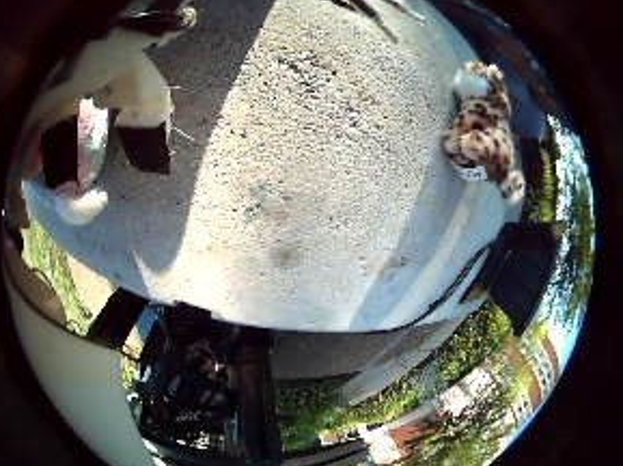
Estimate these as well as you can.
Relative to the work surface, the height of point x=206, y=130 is 0.0 cm.
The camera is 10.7 cm above the work surface.
